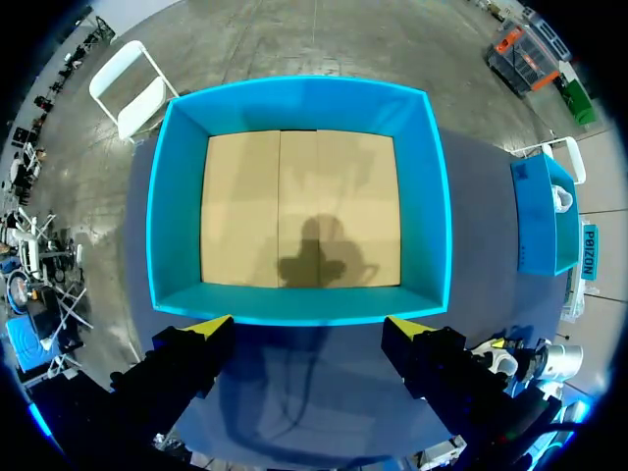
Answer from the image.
Tell me the distance from the viewpoint to the spot at pixel column 267, row 354. Use metres. -> Depth: 0.341 m.
Find out if the spot at pixel column 356, row 277 is farther than 0.5 m from the camera -> No.
The spot at pixel column 288, row 74 — depth, in metres? -> Estimated at 1.130 m.
does the spot at pixel column 188, row 168 exceed 0.5 m in distance from the camera -> No.
Depth estimate for the spot at pixel column 402, row 160, please. Use metres. -> Depth: 0.314 m.
What is the distance between the camera and the spot at pixel column 322, row 142, in metres? -> The spot at pixel column 322, row 142 sits about 0.338 m away.
Along the viewing direction, how far away is the spot at pixel column 316, row 244, in metres? -> 0.340 m.
Let me check the distance from the spot at pixel column 322, row 142 to the spot at pixel column 402, row 160. Use metres. -> ~0.145 m
